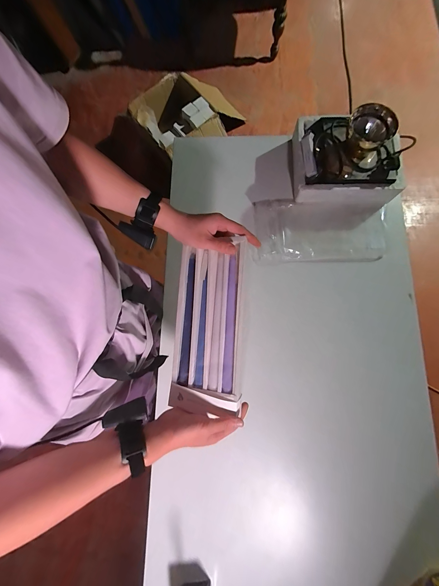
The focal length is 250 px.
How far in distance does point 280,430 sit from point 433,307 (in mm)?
1388

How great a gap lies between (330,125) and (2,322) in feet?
2.773

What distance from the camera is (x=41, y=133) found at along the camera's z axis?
0.281 meters

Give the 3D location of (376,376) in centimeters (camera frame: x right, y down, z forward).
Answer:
(49.0, 26.1, 76.7)

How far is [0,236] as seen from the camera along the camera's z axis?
22.2cm

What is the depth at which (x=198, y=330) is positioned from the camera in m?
0.477

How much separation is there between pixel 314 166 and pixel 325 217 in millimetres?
144

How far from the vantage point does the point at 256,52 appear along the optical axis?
5.713ft

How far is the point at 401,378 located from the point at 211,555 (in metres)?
0.686

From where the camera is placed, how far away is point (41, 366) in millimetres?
287

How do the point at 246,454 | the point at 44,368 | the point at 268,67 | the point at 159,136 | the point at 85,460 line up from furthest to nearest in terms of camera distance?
the point at 268,67 → the point at 159,136 → the point at 246,454 → the point at 85,460 → the point at 44,368

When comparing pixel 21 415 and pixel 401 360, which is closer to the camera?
pixel 21 415

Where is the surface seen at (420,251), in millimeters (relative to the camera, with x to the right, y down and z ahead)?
(1222, -252, 1498)

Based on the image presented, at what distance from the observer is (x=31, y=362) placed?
10.92 inches

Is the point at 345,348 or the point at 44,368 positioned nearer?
the point at 44,368

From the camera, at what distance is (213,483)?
2.188 feet

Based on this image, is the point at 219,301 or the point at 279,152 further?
the point at 279,152

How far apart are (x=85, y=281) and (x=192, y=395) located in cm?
27.3

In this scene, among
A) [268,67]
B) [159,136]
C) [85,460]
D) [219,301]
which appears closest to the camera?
[85,460]

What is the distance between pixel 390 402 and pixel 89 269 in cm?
88.3

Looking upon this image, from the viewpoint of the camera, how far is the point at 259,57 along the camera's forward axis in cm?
174.1

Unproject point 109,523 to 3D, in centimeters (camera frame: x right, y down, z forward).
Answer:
(-67.9, 142.3, 152.1)

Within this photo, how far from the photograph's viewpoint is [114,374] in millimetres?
382
